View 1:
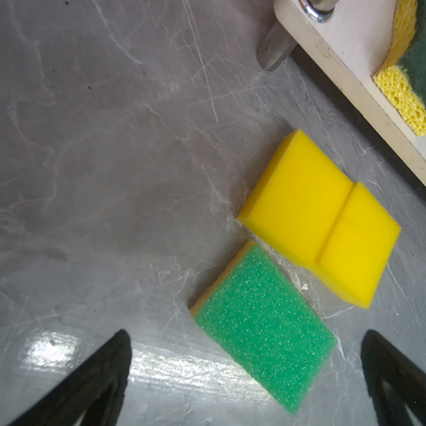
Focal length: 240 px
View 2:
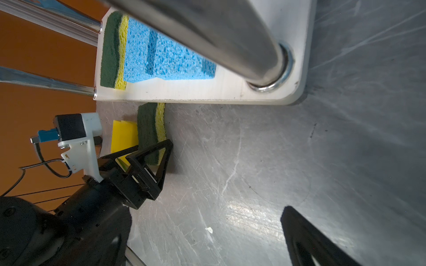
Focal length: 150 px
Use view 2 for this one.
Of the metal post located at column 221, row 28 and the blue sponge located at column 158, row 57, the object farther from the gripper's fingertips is the blue sponge.
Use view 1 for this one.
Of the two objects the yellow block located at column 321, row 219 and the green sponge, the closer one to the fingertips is the green sponge.
